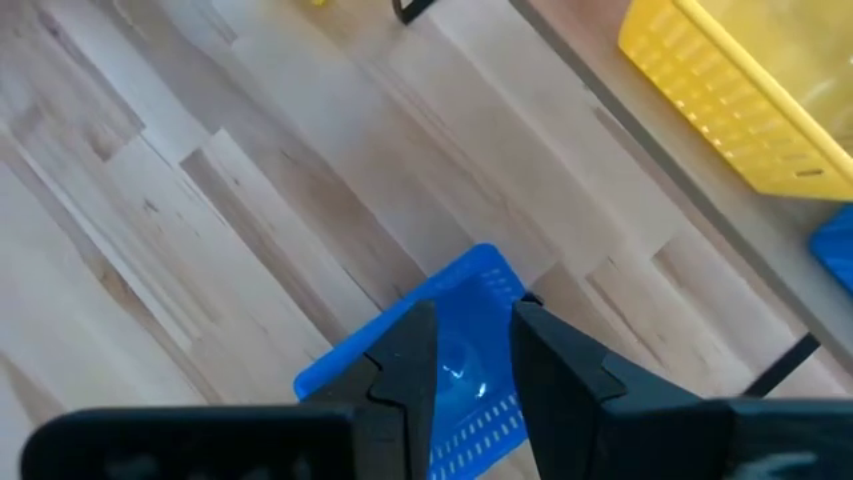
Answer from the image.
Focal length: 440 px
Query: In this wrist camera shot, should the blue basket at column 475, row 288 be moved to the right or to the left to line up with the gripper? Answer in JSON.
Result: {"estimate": "left"}
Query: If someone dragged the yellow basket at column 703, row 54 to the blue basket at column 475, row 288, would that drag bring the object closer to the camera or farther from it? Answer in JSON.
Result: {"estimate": "farther"}
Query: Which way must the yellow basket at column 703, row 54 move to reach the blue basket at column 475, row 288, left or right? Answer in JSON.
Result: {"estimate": "left"}
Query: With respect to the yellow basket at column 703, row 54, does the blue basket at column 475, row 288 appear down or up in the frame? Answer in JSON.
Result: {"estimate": "down"}
